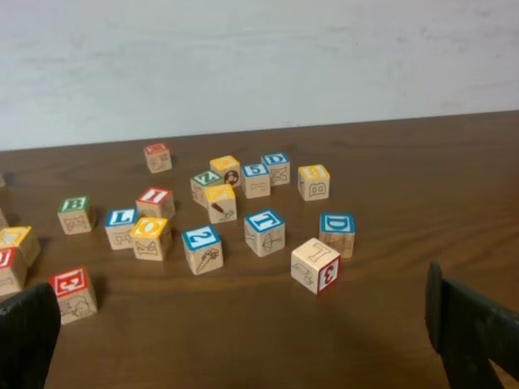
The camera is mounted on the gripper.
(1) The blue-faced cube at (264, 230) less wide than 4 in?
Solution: Yes.
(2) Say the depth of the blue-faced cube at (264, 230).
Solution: 13 in.
